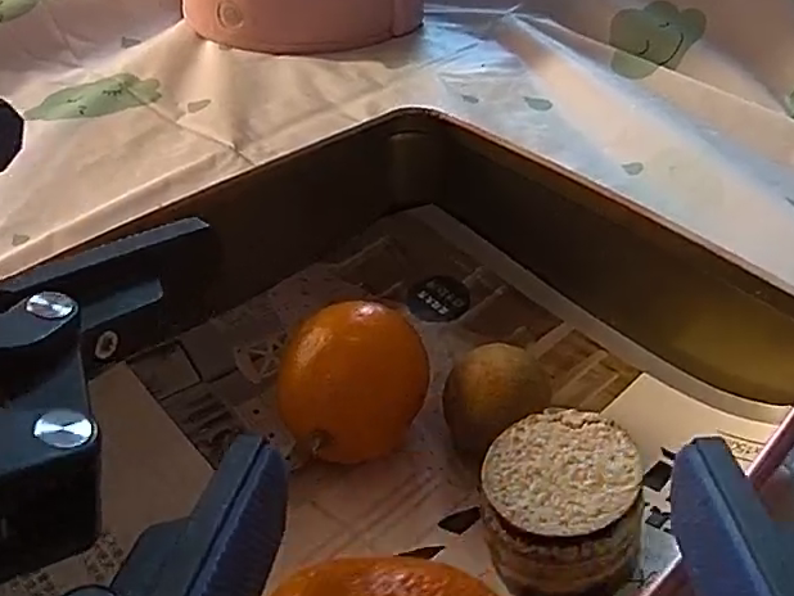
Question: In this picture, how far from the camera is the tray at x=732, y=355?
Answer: about 19.8 centimetres

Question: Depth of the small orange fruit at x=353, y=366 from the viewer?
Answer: about 17.2 centimetres

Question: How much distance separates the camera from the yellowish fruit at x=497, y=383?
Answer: about 17.9 centimetres

